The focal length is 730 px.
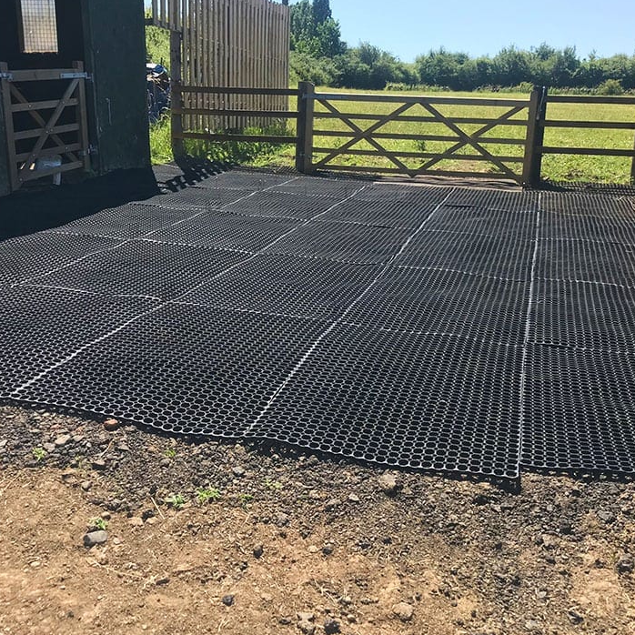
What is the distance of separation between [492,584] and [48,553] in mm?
1530

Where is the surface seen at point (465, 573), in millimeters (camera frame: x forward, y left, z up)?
(2474, -503, -872)

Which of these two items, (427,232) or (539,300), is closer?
(539,300)

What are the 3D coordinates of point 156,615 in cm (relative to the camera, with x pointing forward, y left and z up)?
(226, 50, -92)

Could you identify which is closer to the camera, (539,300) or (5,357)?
(5,357)

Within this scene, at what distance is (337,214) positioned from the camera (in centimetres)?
838

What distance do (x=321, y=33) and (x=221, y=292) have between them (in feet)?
253

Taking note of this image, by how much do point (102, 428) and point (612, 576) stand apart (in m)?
2.23

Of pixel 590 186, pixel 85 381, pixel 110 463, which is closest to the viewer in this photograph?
pixel 110 463

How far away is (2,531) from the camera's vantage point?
2.68 metres

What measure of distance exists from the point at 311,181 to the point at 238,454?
8121mm

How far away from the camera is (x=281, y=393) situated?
3709 mm

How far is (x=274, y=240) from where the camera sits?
698cm

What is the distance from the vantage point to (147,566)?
2493mm

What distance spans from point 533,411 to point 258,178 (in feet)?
26.2

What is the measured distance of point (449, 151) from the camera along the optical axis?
37.9ft

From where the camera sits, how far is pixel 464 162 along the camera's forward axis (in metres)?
13.7

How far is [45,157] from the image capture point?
995 cm

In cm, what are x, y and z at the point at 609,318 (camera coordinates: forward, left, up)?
(492, -198, -1)

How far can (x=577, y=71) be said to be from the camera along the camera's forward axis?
63.0 metres

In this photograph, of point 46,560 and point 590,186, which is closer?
point 46,560

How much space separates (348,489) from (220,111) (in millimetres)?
11044

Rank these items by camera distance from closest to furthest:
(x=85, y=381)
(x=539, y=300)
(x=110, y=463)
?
(x=110, y=463) → (x=85, y=381) → (x=539, y=300)
